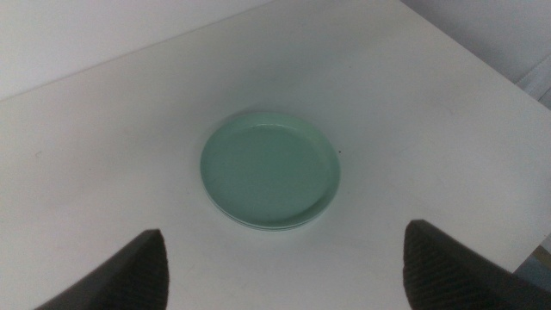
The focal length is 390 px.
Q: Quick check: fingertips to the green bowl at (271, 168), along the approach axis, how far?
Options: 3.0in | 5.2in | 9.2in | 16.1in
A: 16.1in
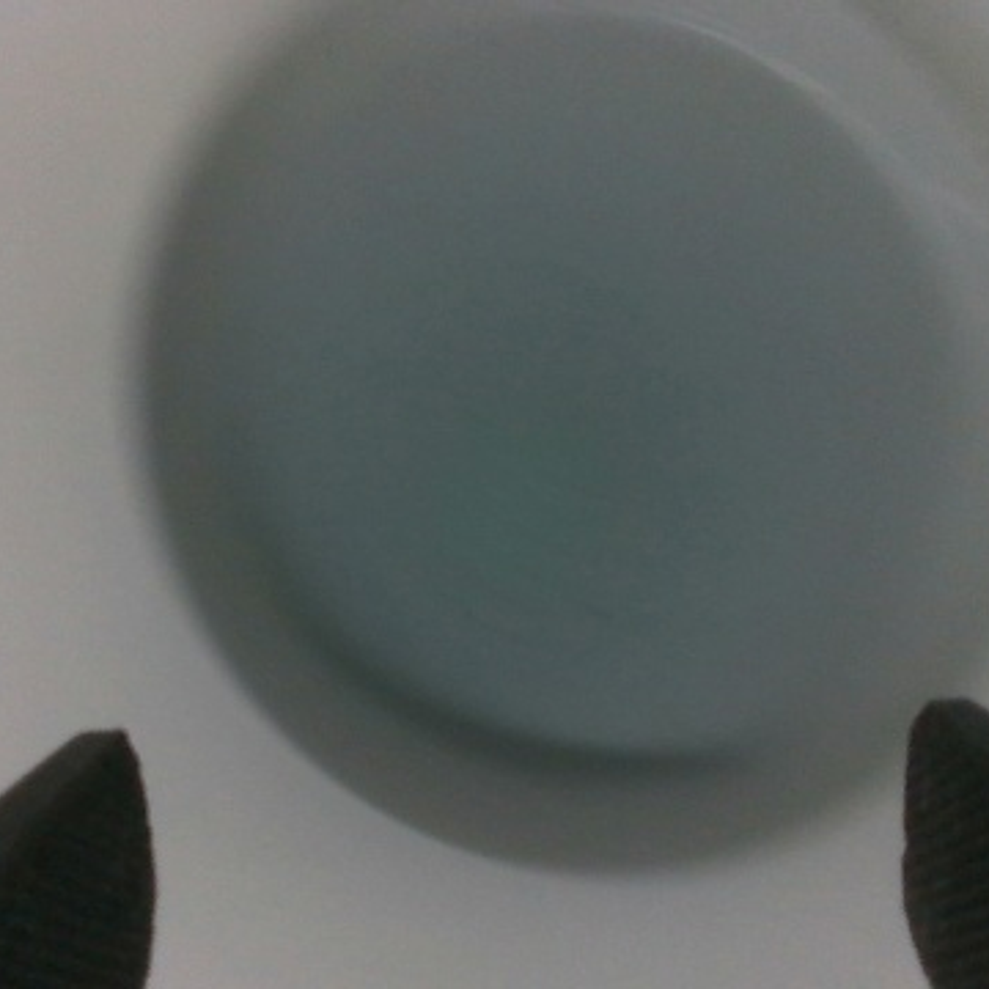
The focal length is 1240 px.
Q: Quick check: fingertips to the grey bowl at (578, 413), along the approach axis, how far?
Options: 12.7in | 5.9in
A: 5.9in
